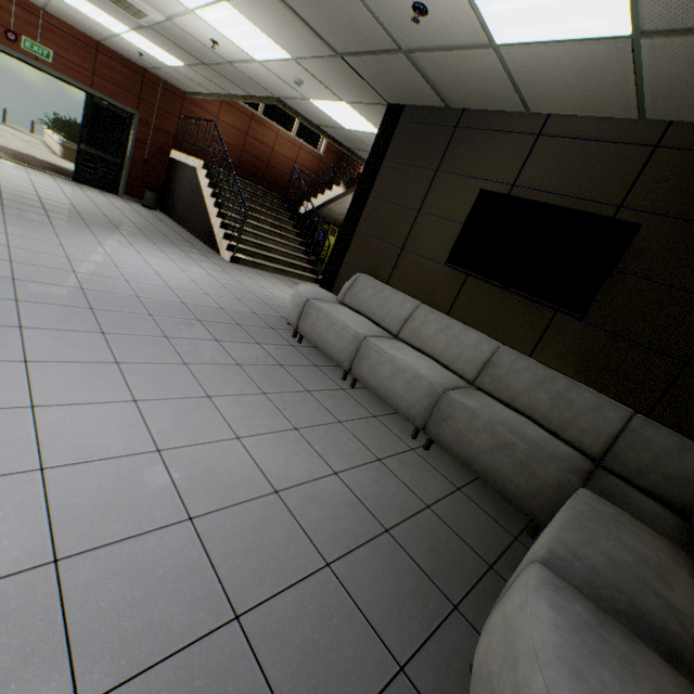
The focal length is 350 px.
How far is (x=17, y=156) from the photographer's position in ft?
30.1

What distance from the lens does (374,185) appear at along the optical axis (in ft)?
16.1

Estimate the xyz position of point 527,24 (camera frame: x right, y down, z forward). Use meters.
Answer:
(1.28, -2.30, 2.47)

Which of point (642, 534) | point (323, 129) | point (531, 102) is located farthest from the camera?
point (323, 129)

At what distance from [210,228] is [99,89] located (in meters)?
4.47

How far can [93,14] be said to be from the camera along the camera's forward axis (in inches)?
251

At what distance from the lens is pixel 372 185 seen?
16.1 feet

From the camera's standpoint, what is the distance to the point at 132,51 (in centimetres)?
776

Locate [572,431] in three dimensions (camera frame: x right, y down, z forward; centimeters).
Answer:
(191, 71, 295)

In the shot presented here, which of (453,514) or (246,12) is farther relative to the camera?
(246,12)

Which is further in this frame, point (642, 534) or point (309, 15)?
point (309, 15)

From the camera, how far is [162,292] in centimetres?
428

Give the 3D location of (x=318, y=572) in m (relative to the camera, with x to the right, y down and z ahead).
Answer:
(-0.14, 1.08, 1.67)

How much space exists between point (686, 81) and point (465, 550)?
3.49 meters

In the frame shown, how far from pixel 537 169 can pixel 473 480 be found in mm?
3098

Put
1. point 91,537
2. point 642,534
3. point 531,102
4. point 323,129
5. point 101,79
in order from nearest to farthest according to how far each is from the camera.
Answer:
point 91,537
point 642,534
point 531,102
point 323,129
point 101,79

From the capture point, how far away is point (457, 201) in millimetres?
4051

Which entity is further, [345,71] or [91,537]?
[345,71]

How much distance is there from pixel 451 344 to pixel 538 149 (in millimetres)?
2132

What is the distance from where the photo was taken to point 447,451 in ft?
10.0

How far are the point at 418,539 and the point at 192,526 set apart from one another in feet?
4.30

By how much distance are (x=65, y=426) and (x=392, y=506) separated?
6.48 ft

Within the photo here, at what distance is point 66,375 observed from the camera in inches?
88.0
